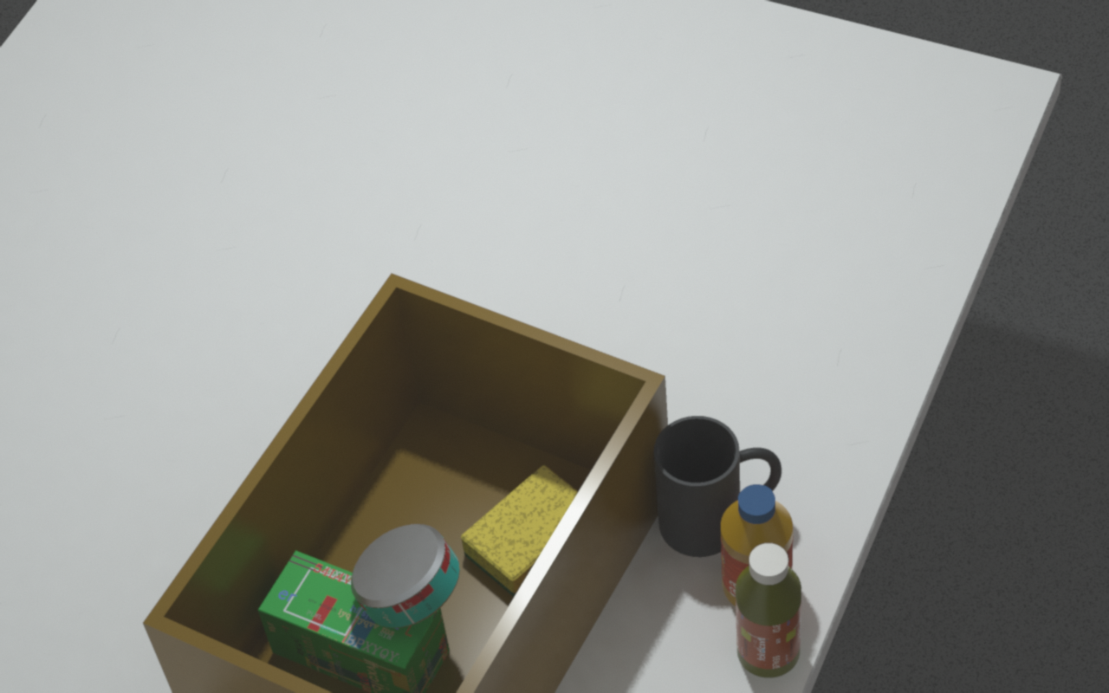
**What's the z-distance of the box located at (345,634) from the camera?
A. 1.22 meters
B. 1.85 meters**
B.

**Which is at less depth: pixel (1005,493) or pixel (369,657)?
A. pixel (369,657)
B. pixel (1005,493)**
A.

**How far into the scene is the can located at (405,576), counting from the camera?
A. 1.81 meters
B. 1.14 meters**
A.

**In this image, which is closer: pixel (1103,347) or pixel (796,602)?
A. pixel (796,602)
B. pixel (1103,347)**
A.

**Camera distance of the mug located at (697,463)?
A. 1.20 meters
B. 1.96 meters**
B.

